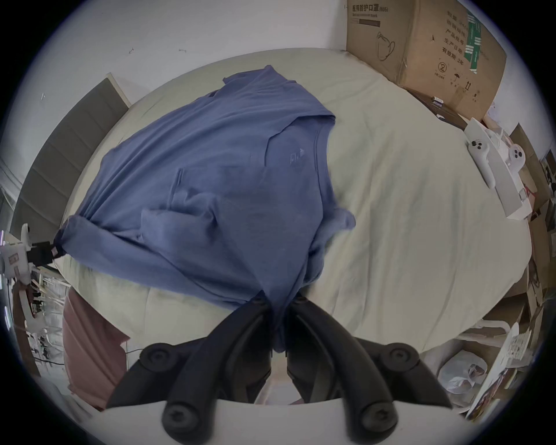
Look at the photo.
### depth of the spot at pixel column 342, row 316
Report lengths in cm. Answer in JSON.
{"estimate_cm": 12.0}

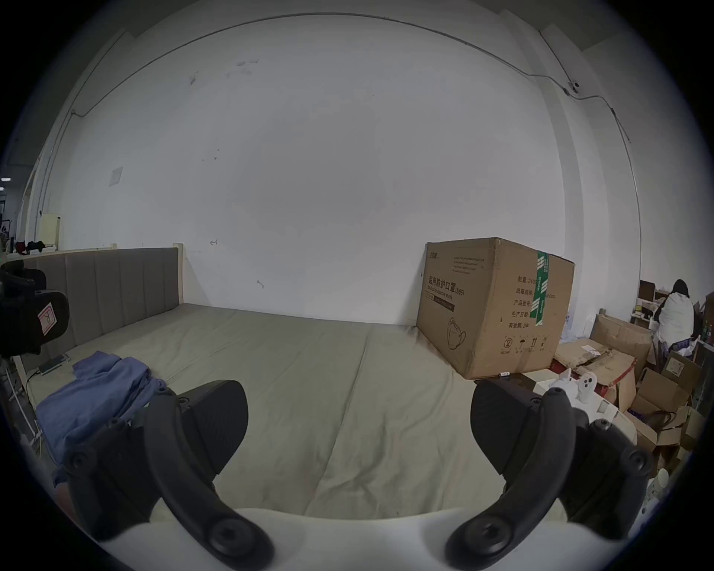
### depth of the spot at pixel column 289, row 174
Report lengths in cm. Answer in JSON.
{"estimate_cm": 103.1}

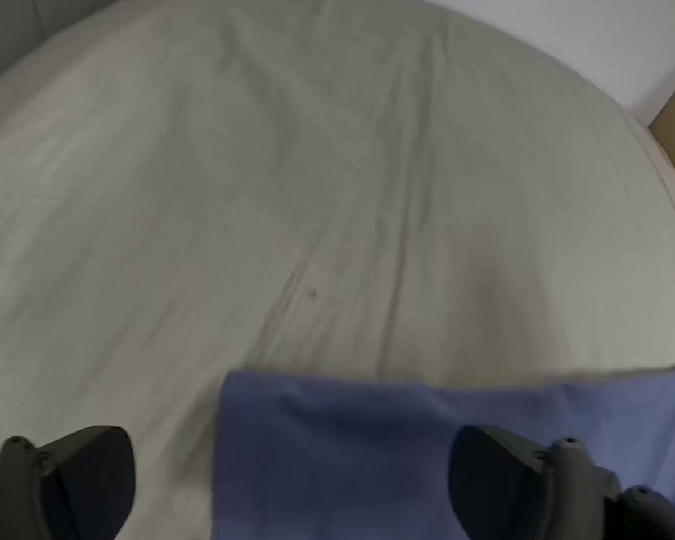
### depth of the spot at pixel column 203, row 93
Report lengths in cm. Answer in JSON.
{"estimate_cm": 19.7}

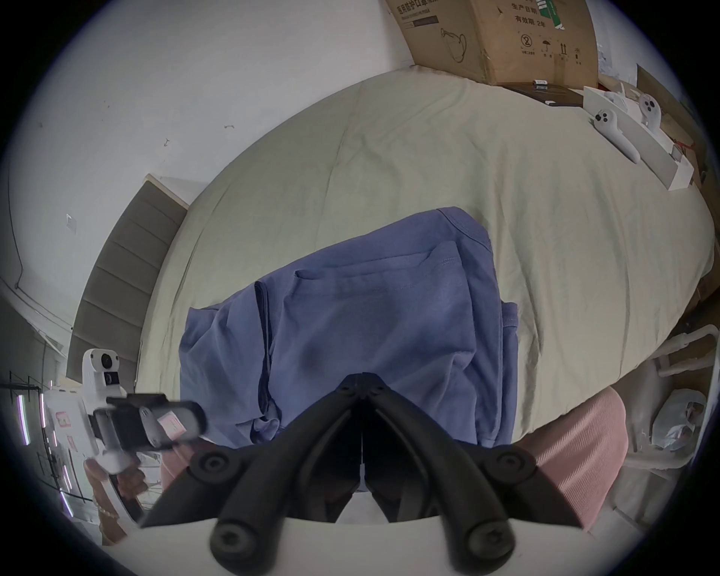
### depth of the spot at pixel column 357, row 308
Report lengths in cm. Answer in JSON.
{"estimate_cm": 19.5}

